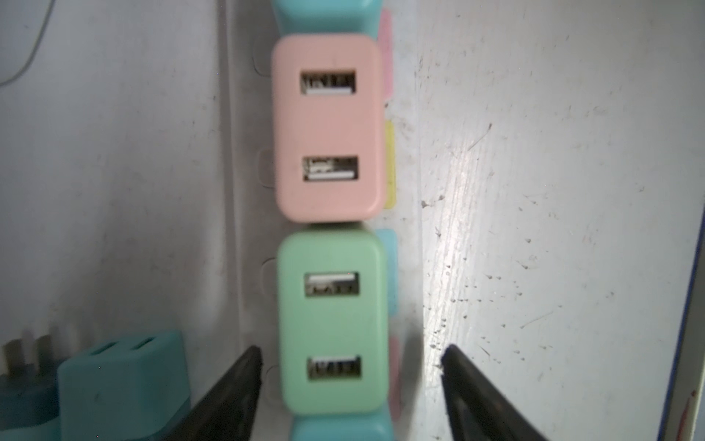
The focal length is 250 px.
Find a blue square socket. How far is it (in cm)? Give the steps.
Location: (356, 426)
Edges: (293, 422), (391, 422)
Apparent size = 391 - 293 = 98 px
Real size ≈ 2.4 cm
Depth = focal length · real size / apparent size = 250 · 2.4 / 98 = 6.1 cm
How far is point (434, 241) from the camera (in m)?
0.134
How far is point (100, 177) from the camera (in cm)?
12.5
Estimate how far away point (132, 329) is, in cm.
12.9
